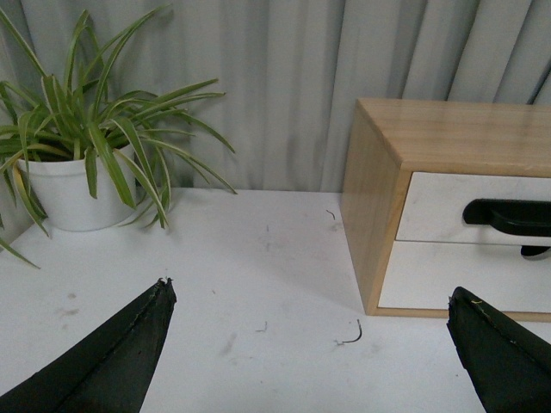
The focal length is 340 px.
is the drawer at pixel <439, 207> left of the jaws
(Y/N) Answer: N
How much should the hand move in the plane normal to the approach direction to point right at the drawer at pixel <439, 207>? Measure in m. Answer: Move the gripper 0.156 m right and 0.099 m down.
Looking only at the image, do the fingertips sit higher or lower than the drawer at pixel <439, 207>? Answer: The fingertips are lower in the image.
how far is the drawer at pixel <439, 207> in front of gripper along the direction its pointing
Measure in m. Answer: I'd say 0.222 m.
